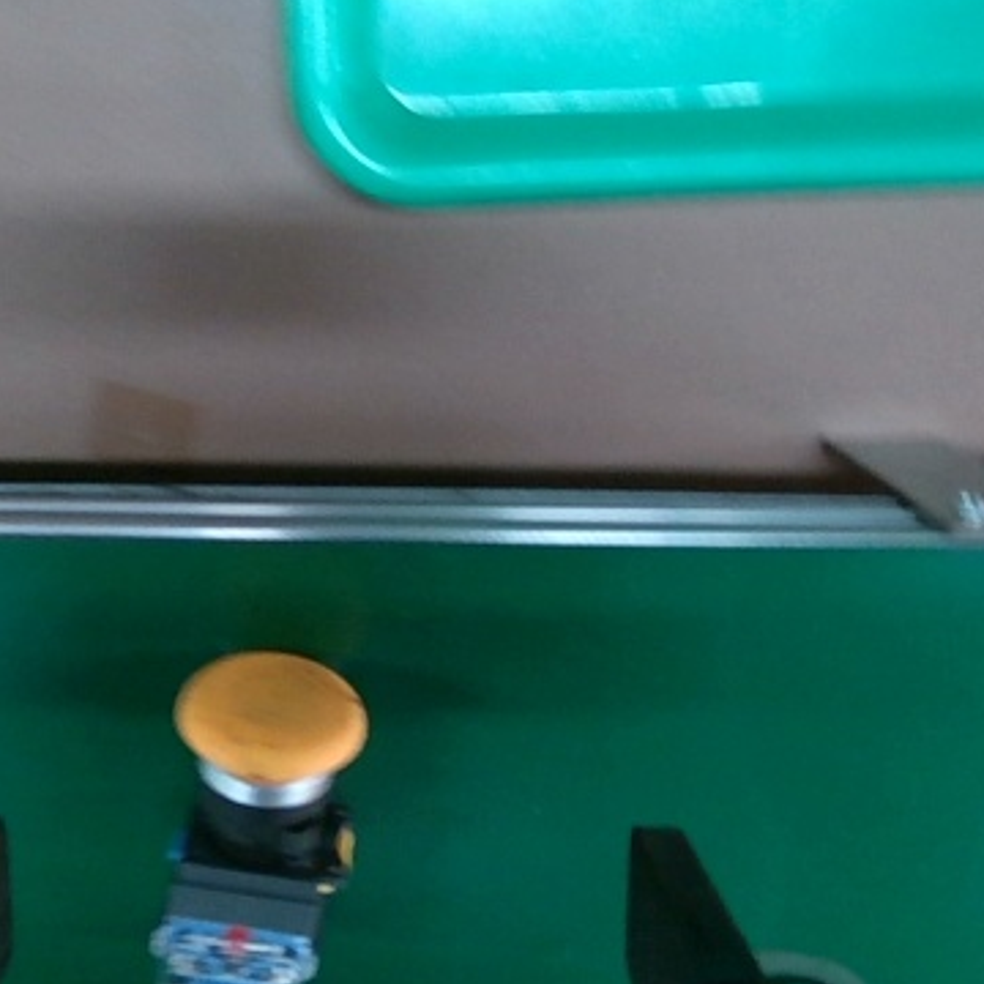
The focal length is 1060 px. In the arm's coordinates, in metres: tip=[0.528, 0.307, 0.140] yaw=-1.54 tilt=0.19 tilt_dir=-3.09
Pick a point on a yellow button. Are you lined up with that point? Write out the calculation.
Yellow button: pixel (271, 717)
Going straight down, the gripper lands at: (344, 628)
Error right in the image ≈ -0.014 m
Error up in the image ≈ -0.012 m
Image right, in the arm's axes = (cos(yaw), sin(yaw)) = (cos(-1.54), sin(-1.54)) = (0.031, -1.000)
Image up, in the arm's axes = (-sin(yaw), cos(yaw)) = (1.000, 0.031)
Move = error right · image right + error up · image up = -0.014 · (0.031, -1.000) + (-0.012) · (1.000, 0.031) = (-0.012, 0.014) m
Target = tip + move = (0.528, 0.307) + (-0.012, 0.014) = (0.516, 0.321) m
Length of the move = √((-0.012)² + 0.014²) = 0.018 m
Lined up (within 0.02 m)? 0.018 < 0.02, so yes
